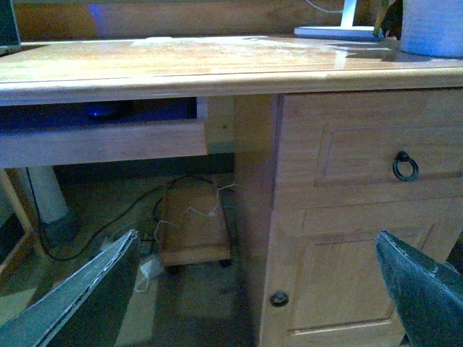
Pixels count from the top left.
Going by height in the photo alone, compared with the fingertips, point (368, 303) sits lower.
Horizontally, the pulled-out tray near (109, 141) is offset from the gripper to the left.
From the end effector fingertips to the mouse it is 33.6 cm.
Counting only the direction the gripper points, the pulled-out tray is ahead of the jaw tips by 26.9 cm.
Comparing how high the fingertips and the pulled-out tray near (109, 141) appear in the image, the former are lower.
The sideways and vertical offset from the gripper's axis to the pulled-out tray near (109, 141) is 16.7 cm left and 7.7 cm down.
